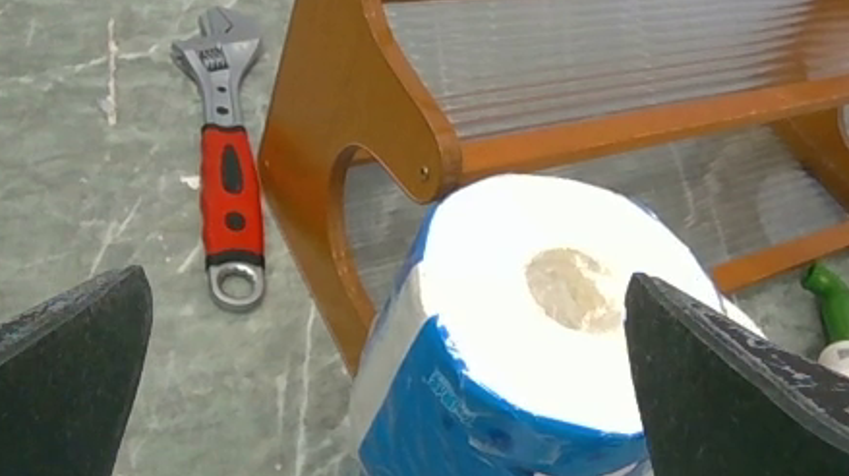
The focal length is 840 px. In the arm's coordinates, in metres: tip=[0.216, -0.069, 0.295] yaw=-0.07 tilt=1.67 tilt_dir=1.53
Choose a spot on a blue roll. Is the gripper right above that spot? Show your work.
Blue roll: at (496, 418)
Where the gripper would land: below the image
Gap right in the image ≈ 0.058 m
Gap up in the image ≈ 0.031 m
Image right, in the arm's axes = (cos(yaw), sin(yaw)) = (cos(-0.07), sin(-0.07)) = (0.998, -0.070)
Image up, in the arm's axes = (-sin(yaw), cos(yaw)) = (0.070, 0.998)
Move = gap right * image right + gap up * image up = 0.058 * (0.998, -0.070) + 0.031 * (0.070, 0.998) = (0.060, 0.027) m
Goal = tip + move = (0.216, -0.069) + (0.060, 0.027) = (0.276, -0.042) m
Distance to move = sqrt(0.060^2 + 0.027^2) = 0.066 m
Lined up (within 0.02 m)? 0.066 >= 0.02, so no
